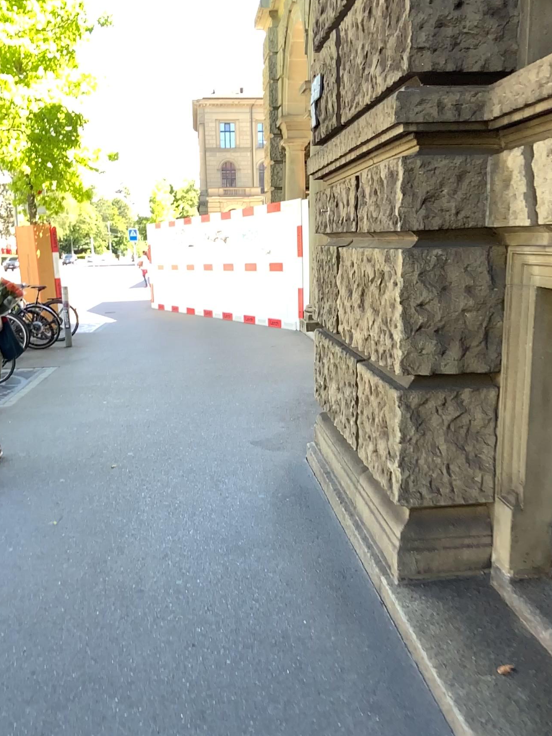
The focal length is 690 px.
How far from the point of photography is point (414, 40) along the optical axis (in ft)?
7.46

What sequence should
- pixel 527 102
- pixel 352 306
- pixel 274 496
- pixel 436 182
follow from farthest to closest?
1. pixel 274 496
2. pixel 352 306
3. pixel 436 182
4. pixel 527 102

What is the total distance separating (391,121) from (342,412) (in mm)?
1576

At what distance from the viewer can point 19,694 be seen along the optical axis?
2214 millimetres

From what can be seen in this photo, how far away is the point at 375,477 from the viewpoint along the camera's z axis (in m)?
2.86

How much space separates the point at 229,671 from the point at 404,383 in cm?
116

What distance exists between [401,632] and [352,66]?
7.41ft

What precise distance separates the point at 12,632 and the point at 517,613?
1833 mm

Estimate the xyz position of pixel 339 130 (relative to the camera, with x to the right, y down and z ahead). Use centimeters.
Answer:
(29, -108, 317)

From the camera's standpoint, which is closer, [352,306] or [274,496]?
[352,306]

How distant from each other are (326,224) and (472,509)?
1.72 metres

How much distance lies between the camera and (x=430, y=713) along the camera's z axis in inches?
79.3

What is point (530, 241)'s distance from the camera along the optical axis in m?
2.19

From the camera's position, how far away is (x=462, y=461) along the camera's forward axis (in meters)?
2.59

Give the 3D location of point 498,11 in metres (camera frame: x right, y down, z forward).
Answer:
(0.72, -1.16, 2.28)

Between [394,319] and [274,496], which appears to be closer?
[394,319]

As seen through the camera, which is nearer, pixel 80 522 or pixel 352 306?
pixel 352 306

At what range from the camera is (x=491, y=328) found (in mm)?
2472

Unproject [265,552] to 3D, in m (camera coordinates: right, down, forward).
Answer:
(-0.05, 0.84, 3.15)

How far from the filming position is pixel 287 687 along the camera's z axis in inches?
85.7

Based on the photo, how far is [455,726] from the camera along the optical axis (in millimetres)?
1878

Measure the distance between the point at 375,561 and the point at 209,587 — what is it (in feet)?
2.28

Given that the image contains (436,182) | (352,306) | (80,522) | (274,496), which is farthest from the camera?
(274,496)
